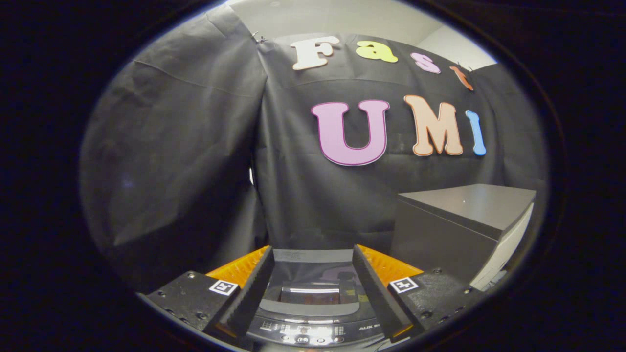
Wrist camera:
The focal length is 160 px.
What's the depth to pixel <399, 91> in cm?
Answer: 48.9 cm
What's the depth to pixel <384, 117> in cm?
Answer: 50.2 cm
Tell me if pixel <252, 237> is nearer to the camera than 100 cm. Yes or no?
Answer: yes
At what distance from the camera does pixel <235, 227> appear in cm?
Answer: 46.8 cm
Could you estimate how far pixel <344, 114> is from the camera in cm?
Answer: 52.6 cm
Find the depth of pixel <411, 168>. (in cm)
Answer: 52.3 cm
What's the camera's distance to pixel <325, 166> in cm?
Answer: 55.0 cm
